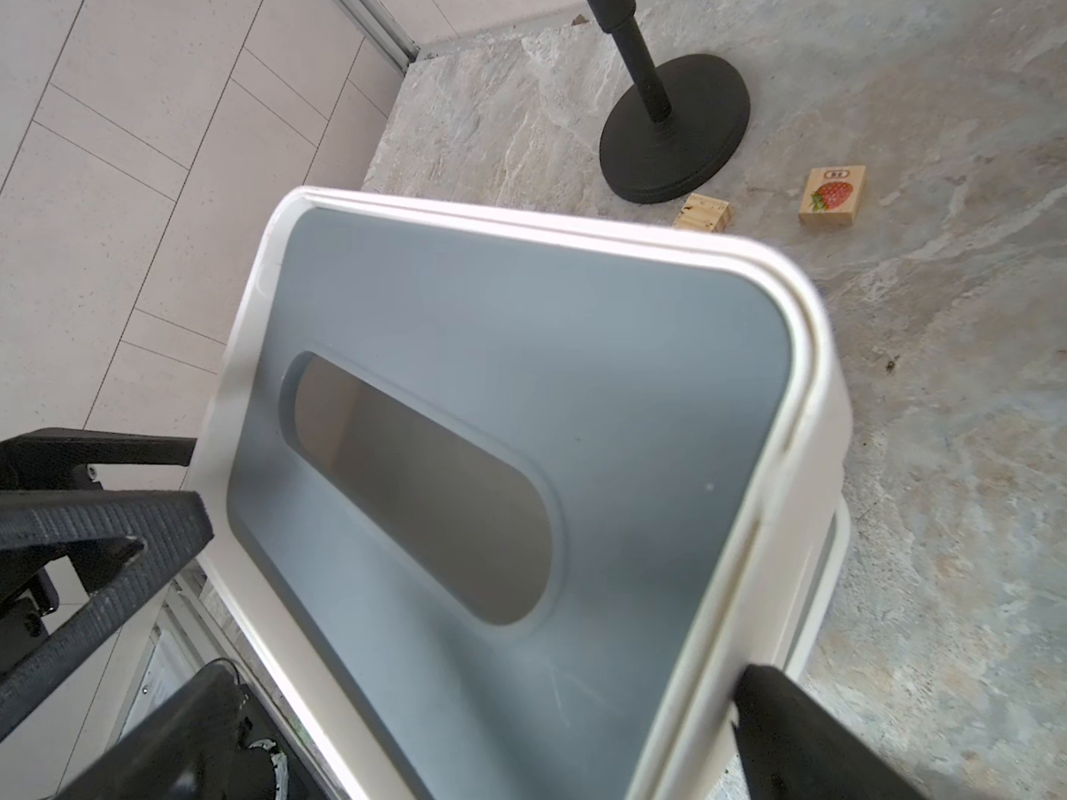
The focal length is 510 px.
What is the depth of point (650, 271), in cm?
10.8
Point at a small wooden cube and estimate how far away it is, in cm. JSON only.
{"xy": [837, 185], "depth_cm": 32.1}
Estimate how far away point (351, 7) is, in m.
0.651
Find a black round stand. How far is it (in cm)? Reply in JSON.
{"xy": [659, 160], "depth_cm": 40.3}
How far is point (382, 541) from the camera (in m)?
0.156
